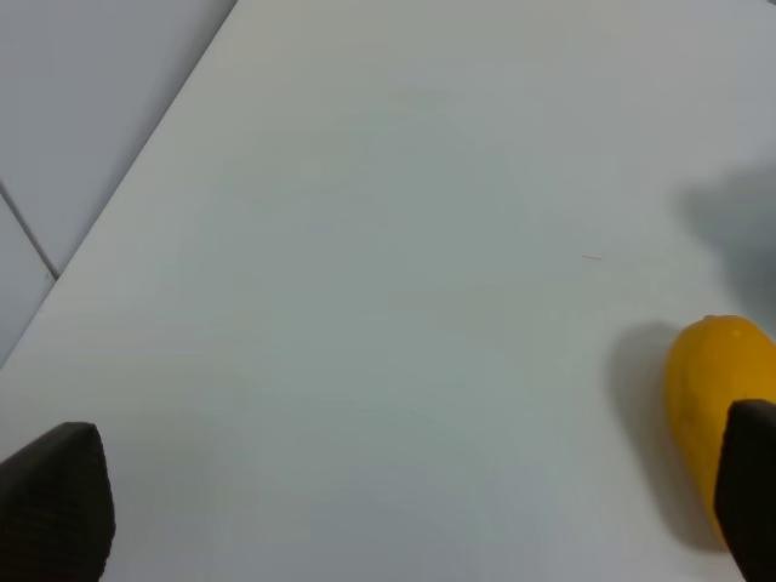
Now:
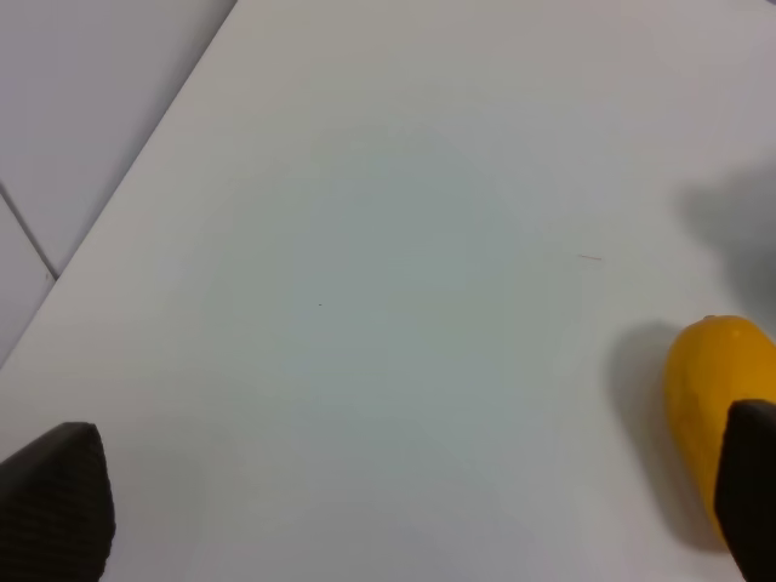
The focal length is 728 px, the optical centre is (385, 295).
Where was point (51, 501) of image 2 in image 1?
on the gripper
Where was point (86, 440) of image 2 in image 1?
on the gripper
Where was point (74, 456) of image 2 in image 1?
on the gripper
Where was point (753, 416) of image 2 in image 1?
on the gripper
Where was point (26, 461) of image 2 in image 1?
on the gripper
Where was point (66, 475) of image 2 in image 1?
on the gripper
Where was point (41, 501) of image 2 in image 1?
on the gripper
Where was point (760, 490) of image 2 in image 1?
on the gripper
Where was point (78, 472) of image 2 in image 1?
on the gripper
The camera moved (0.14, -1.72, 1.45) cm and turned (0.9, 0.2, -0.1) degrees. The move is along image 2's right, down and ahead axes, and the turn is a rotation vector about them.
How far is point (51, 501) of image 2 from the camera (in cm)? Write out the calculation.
Same point in image 1: it moves with the camera, so can't triangulate
Depth ≈ 10.0 cm
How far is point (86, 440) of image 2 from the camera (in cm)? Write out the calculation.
Same point in image 1: it moves with the camera, so can't triangulate
Depth ≈ 11.4 cm
